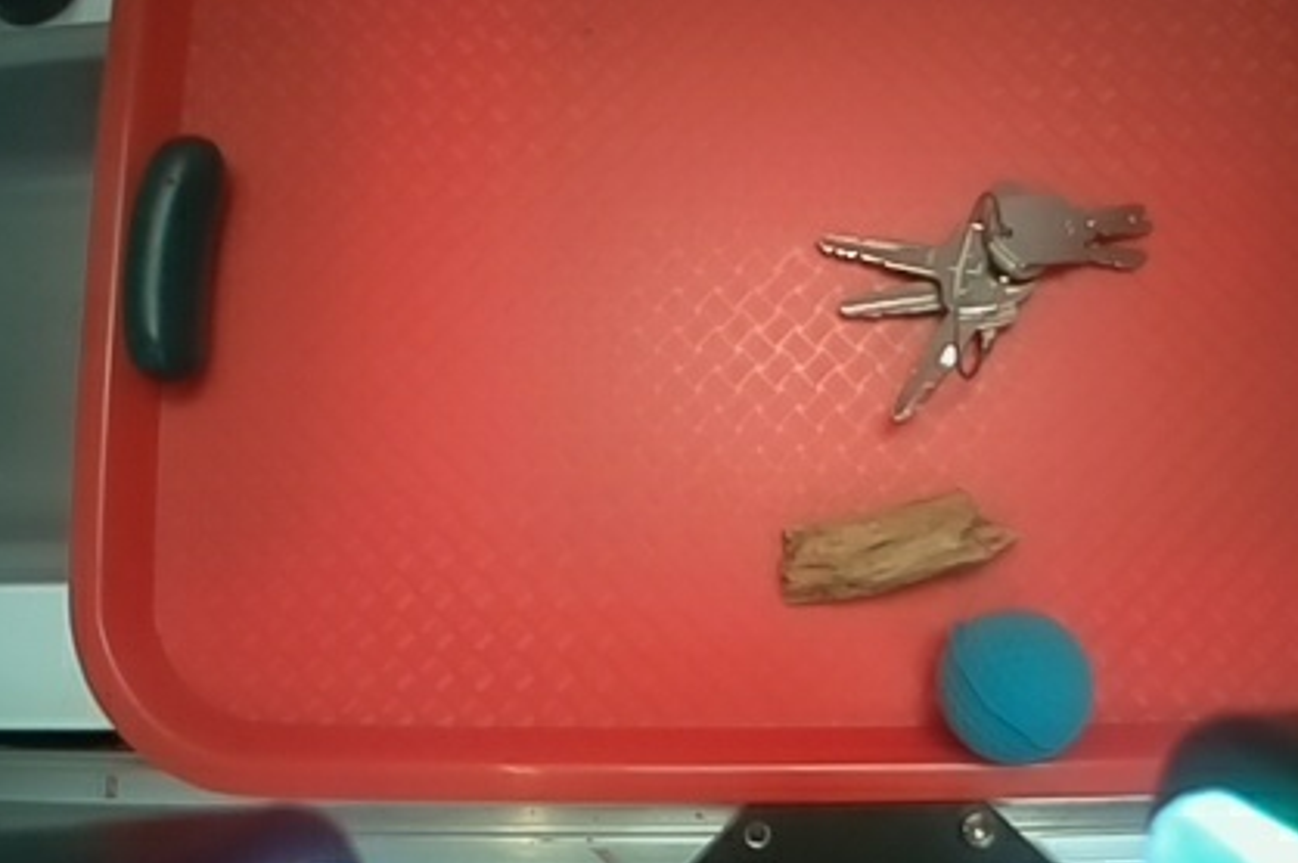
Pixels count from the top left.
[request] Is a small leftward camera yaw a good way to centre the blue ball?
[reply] no
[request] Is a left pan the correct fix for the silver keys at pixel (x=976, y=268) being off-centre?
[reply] no
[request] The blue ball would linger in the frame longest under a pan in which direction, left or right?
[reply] right
